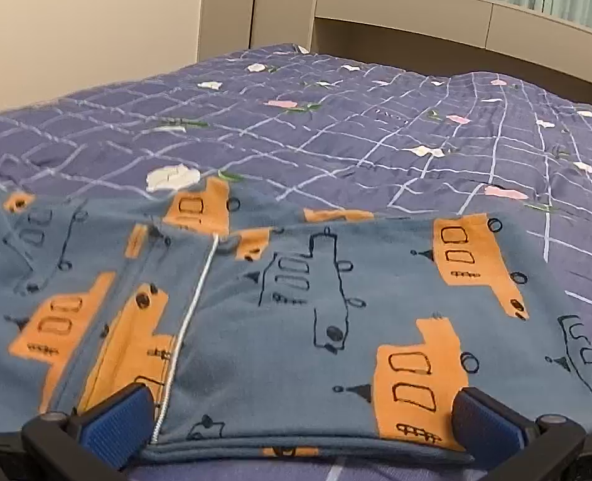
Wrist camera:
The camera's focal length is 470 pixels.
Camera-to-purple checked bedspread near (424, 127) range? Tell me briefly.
Maybe 0.62 m.
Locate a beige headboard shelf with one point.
(487, 26)
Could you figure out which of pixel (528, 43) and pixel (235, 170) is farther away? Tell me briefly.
My answer is pixel (528, 43).
